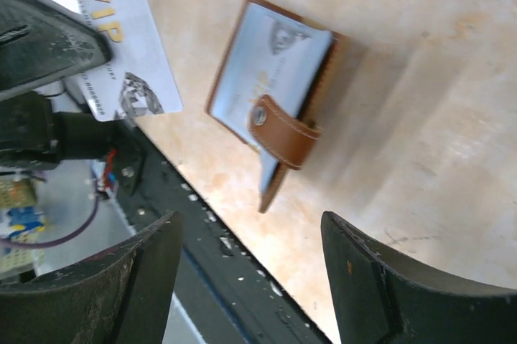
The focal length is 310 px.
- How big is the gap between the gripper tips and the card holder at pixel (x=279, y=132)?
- Approximately 42 mm.
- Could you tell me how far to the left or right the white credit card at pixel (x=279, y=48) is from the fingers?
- Best guess: 18 mm to the right.
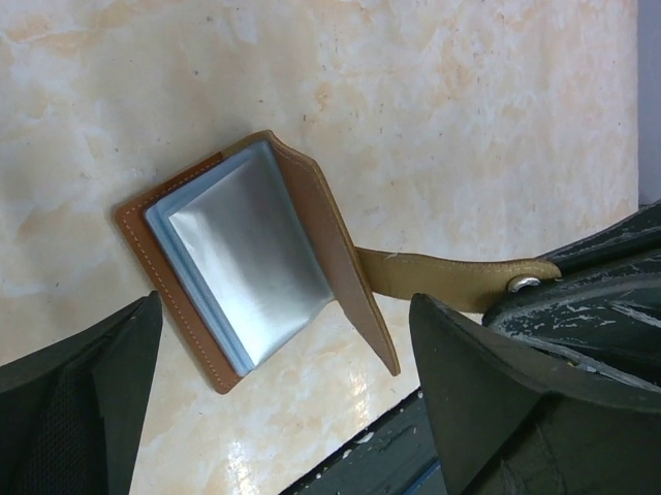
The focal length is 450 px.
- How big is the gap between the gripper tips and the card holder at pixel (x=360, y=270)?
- Approximately 34 mm.
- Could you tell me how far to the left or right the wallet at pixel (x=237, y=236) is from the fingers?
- Best guess: 23 mm to the left.
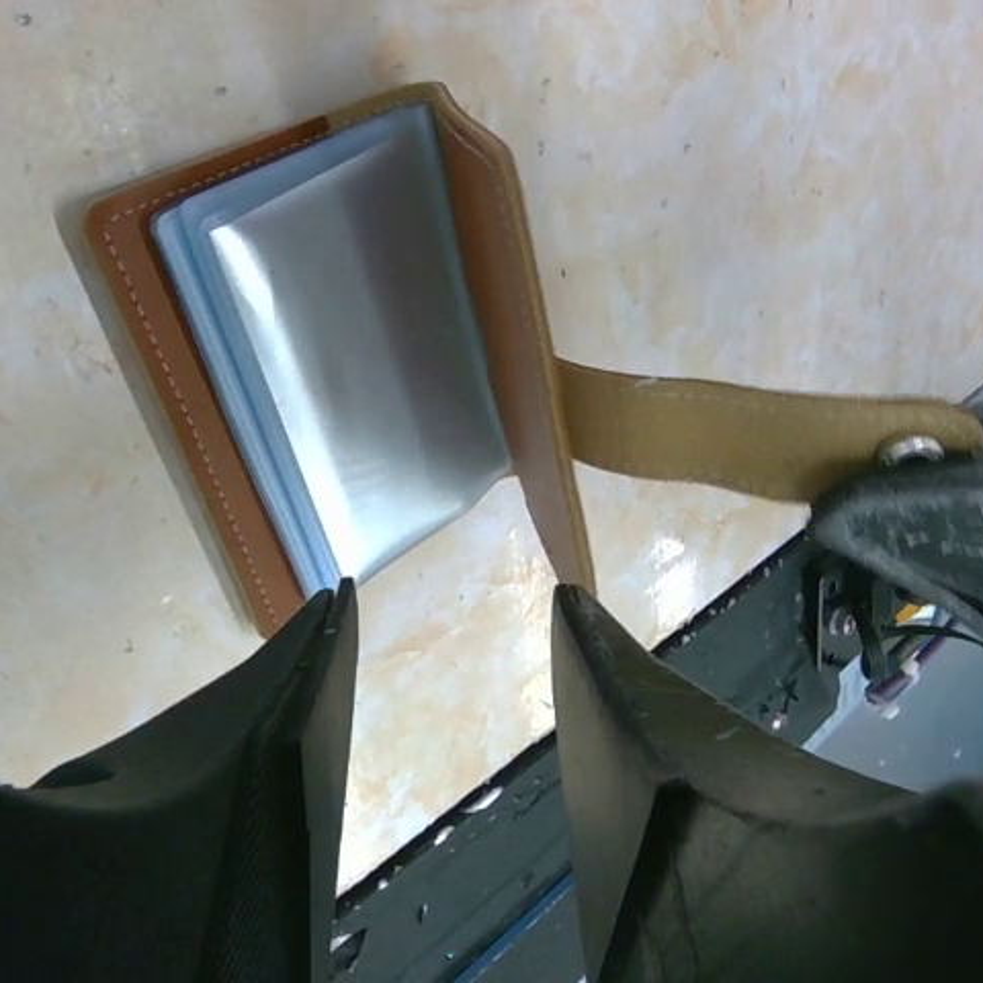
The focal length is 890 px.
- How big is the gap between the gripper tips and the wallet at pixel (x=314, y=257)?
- Approximately 79 mm.
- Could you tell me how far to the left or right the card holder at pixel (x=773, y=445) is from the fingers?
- Best guess: 53 mm to the right.
